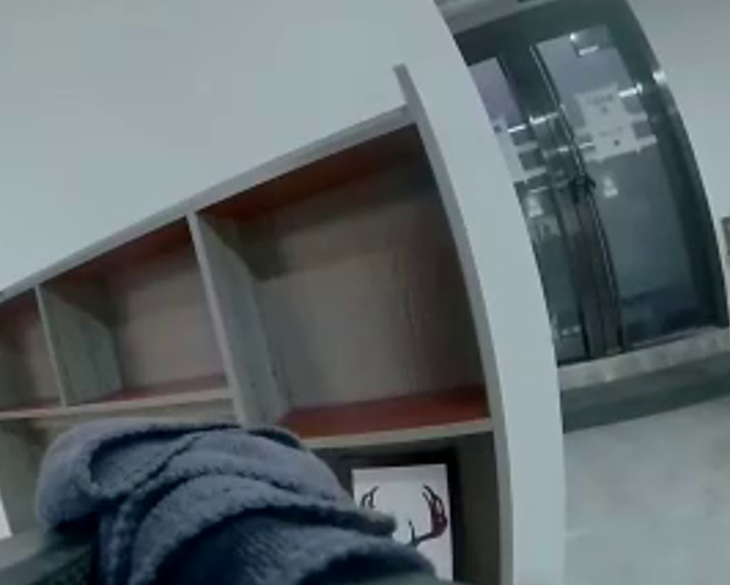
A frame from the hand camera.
Can the camera see the cloth right now?

yes

How far does the camera sit from pixel (489, 385)?

0.393 meters

